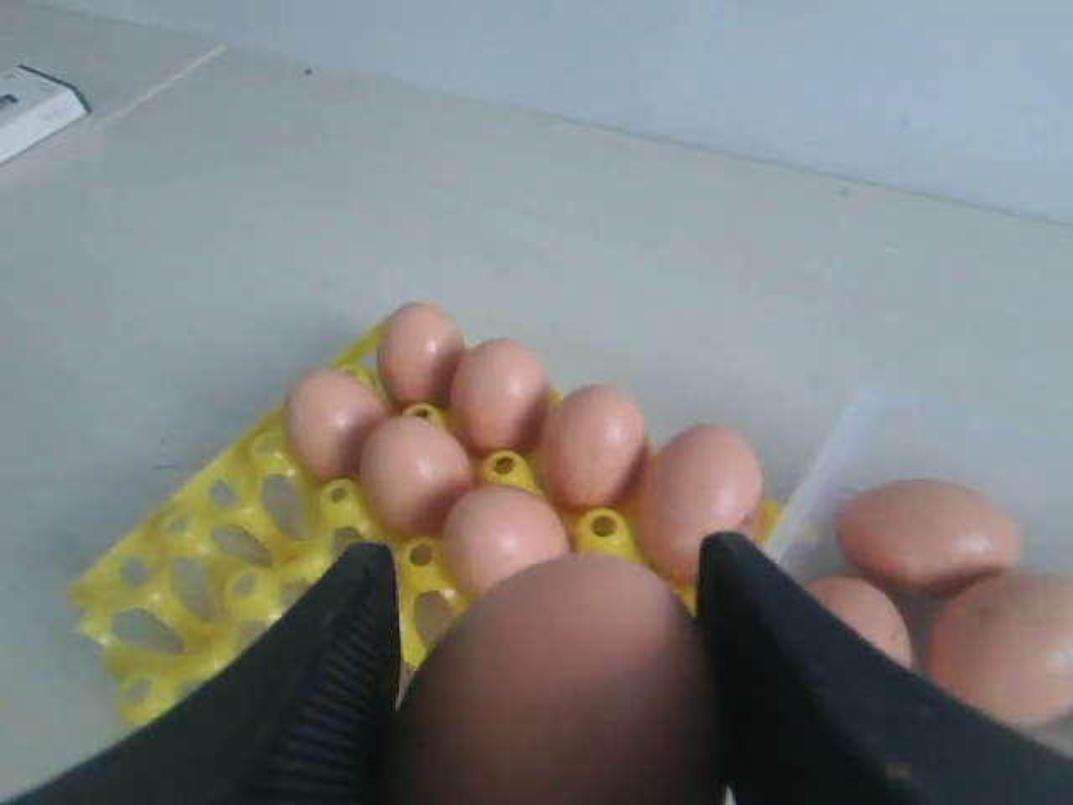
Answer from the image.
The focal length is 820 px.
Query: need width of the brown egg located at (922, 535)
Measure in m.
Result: 0.040 m
